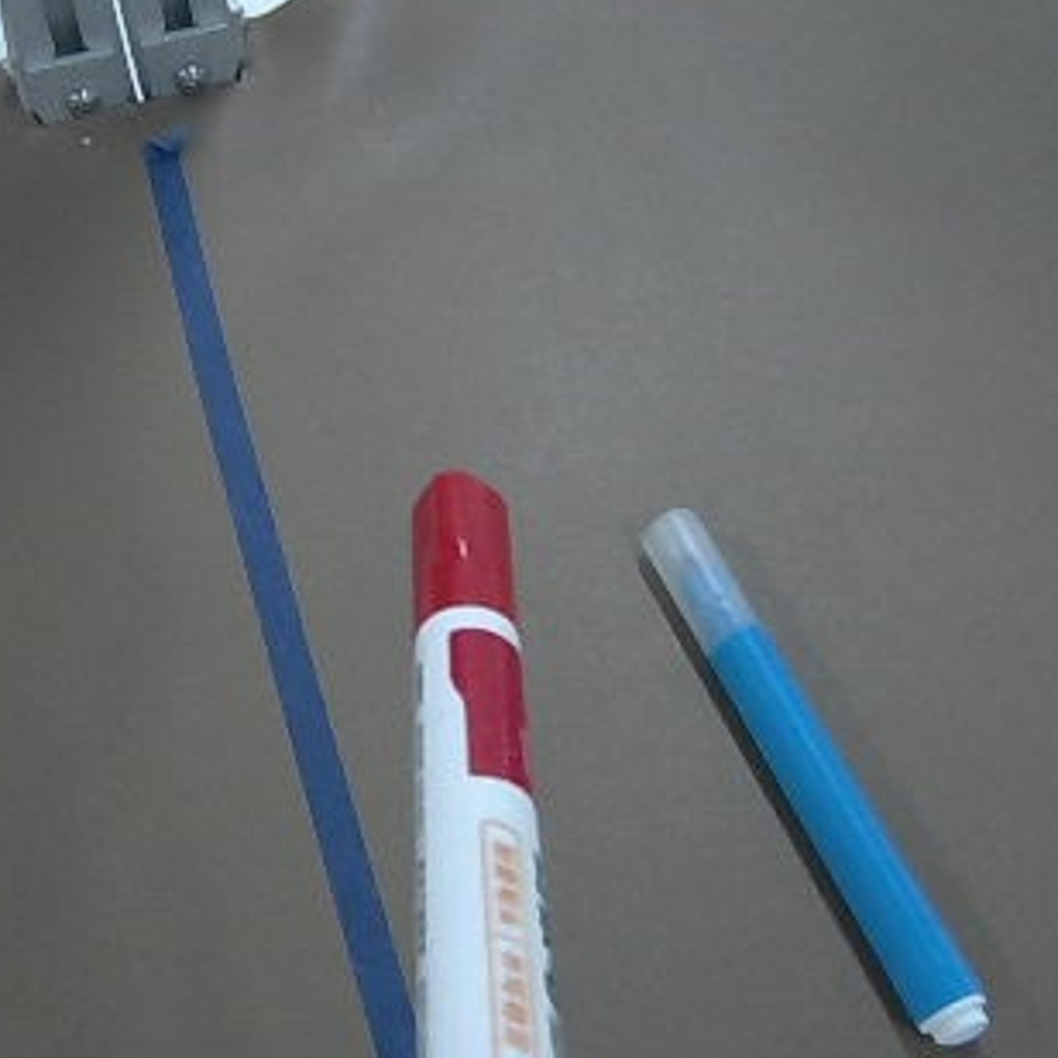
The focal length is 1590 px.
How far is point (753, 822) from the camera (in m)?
0.36
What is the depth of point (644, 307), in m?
0.44
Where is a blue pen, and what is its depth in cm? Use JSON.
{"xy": [946, 997], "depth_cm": 32.7}
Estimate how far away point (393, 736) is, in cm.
37.5
